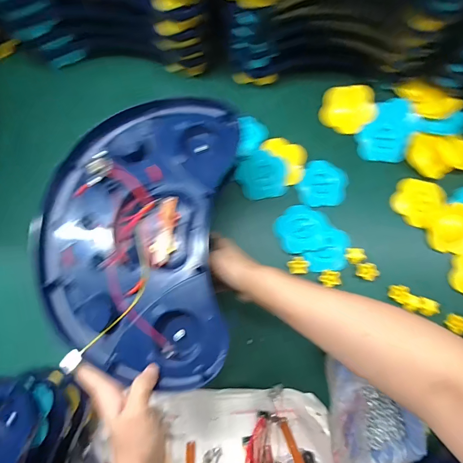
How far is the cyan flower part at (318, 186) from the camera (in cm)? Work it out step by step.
Edge pixels: (296, 184), (348, 184)
Actual size ≈ 8.6 cm
Size in pixels = 348 - 296 = 52 px
Focal length ≈ 330 px
Distance from the camera = focal length · actual size / size in pixels = 330 · 8.6 / 52 = 54.6 cm
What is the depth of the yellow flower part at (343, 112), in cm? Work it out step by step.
Edge pixels: (318, 111), (376, 111)
Actual size ≈ 9.9 cm
Size in pixels = 376 - 318 = 58 px
Distance from the camera = focal length · actual size / size in pixels = 330 · 9.9 / 58 = 56.3 cm
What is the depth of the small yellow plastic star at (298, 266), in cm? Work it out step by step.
Edge pixels: (287, 265), (308, 265)
Actual size ≈ 3.4 cm
Size in pixels = 308 - 287 = 21 px
Distance from the camera = focal length · actual size / size in pixels = 330 · 3.4 / 21 = 53.4 cm
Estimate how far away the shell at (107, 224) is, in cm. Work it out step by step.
Edge pixels: (160, 99), (160, 390)
Actual size ≈ 34.5 cm
Size in pixels = 390 - 99 = 291 px
Distance from the camera = focal length · actual size / size in pixels = 330 · 34.5 / 291 = 39.1 cm
